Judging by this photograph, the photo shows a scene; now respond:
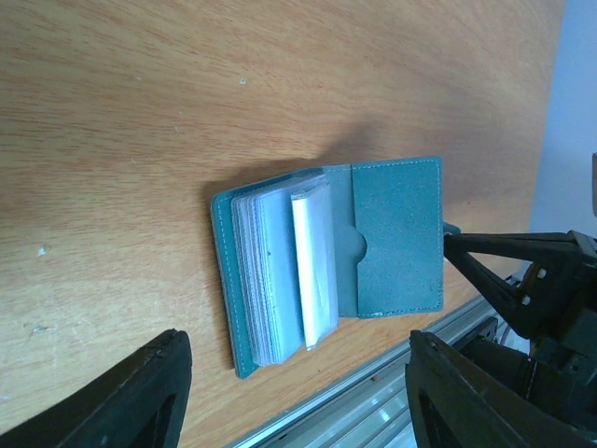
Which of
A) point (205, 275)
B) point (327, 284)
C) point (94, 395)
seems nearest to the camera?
point (94, 395)

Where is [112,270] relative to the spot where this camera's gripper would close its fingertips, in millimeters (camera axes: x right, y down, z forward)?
(-76, -14, 53)

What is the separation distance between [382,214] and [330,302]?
0.059 metres

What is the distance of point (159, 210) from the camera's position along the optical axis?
159 mm

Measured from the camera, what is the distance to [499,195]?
50.3 cm

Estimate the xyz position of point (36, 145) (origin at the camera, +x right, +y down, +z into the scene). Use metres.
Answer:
(-0.089, -0.026, 0.124)

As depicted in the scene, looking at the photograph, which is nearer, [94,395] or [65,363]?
[94,395]

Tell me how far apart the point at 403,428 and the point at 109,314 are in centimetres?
34.0

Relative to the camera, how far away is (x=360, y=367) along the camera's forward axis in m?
0.308

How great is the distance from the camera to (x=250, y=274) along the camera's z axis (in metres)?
0.182

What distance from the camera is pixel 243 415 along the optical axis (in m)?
0.215

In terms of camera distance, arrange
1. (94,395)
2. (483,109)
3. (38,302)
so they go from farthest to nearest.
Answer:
(483,109), (38,302), (94,395)

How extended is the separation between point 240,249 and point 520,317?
0.598 ft

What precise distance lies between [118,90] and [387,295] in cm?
17.1

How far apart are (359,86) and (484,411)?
22.2 centimetres

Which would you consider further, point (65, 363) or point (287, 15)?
point (287, 15)

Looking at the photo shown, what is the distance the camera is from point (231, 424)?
0.209 m

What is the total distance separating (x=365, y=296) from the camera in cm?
21.5

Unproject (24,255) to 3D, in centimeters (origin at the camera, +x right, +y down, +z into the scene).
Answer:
(-9.5, 1.2, 12.7)

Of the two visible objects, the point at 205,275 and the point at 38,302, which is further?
the point at 205,275

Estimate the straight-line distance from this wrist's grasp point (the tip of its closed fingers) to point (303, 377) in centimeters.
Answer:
17.2

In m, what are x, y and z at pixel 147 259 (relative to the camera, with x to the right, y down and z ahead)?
(-0.064, 0.016, 0.159)

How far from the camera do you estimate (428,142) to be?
1.074 feet

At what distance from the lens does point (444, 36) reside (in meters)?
0.321

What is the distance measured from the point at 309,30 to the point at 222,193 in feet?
0.357

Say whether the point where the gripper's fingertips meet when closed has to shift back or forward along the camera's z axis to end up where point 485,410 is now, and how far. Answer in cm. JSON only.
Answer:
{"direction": "back", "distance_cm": 3.4}

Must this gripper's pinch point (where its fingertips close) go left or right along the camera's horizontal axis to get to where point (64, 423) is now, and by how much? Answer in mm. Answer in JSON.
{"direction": "left", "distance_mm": 35}
